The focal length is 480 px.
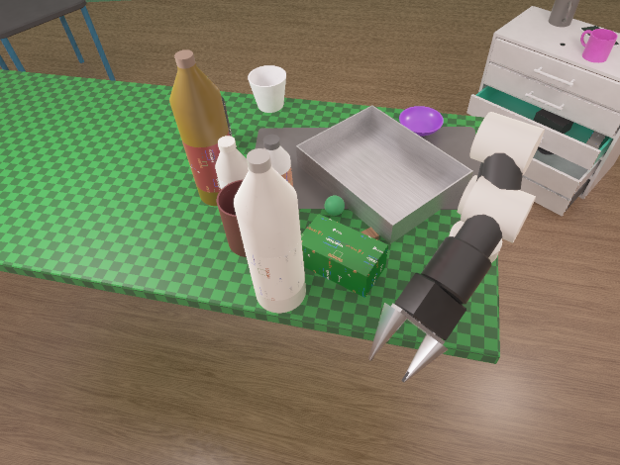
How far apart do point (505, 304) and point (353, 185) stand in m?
0.904

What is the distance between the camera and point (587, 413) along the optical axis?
136.6cm

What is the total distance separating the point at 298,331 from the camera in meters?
1.574

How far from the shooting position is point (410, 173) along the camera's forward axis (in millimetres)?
1008

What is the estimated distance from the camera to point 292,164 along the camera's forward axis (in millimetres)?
1047

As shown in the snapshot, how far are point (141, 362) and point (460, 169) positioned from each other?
1.157 metres

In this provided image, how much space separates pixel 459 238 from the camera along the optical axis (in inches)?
24.91

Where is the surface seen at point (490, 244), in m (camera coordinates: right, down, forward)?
(0.240, 0.016, 0.632)

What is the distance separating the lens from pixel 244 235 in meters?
0.677

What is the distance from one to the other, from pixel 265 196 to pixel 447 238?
0.252m

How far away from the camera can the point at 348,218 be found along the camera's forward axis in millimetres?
940

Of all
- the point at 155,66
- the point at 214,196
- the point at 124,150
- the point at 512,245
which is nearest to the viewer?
the point at 214,196

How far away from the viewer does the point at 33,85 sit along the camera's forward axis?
1302 millimetres

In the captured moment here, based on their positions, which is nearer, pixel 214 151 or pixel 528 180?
pixel 214 151

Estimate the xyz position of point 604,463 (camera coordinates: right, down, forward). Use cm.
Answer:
(79.3, 62.2, 128.0)

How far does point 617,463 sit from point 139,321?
1.488 metres

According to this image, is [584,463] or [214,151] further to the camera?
[584,463]
